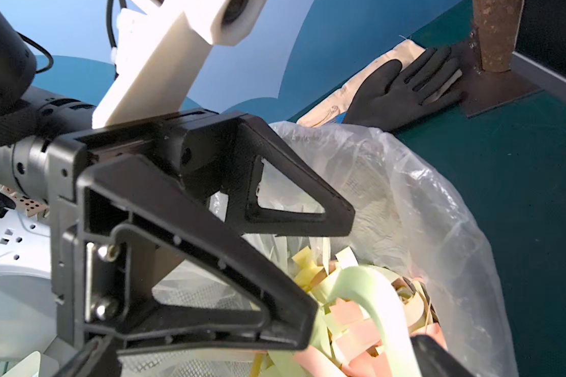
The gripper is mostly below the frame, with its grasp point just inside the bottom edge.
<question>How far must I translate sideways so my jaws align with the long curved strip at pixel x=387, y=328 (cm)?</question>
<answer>3.9 centimeters to the right</answer>
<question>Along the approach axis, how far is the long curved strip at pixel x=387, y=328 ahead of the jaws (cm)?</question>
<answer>0.7 centimeters</answer>
